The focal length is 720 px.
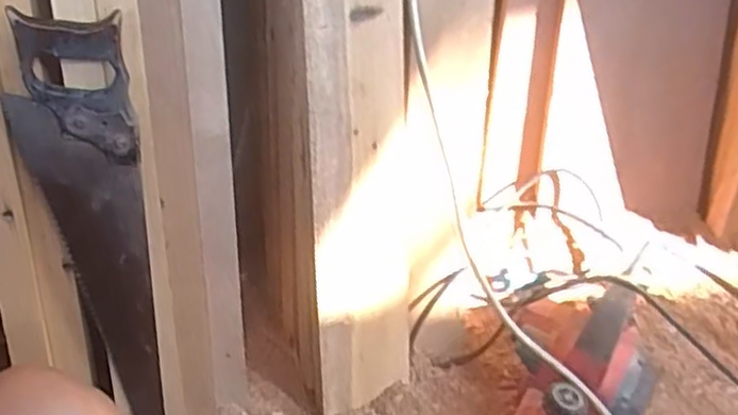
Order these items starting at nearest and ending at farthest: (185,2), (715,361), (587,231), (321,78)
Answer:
(185,2) → (321,78) → (715,361) → (587,231)

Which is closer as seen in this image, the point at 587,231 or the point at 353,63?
the point at 353,63

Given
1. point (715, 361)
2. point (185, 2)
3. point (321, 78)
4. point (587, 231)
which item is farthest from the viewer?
point (587, 231)

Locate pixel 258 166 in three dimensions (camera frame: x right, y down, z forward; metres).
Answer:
(-0.149, -0.055, 0.949)

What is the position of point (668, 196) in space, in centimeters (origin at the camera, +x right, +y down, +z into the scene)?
(41.8, -2.1, 115.5)

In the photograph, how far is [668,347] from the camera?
101.8 cm

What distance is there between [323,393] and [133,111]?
15.92 inches

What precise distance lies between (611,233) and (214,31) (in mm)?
704

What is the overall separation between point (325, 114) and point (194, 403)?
351 mm

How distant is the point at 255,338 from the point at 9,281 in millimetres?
350

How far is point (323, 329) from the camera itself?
0.809 m

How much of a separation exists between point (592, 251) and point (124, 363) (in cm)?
68.8

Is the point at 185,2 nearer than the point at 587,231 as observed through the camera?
Yes

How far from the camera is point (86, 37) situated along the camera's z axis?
554mm

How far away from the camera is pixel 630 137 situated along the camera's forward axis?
3.845ft

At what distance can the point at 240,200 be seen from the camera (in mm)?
982

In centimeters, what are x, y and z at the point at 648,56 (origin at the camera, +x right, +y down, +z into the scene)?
(39.3, -22.3, 114.1)

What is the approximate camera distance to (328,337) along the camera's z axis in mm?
817

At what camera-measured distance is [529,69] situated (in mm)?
1116

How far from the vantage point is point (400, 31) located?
74.9 centimetres

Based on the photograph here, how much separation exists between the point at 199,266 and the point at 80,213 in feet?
0.450

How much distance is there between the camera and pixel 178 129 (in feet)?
2.105

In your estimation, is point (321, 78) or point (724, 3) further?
point (724, 3)
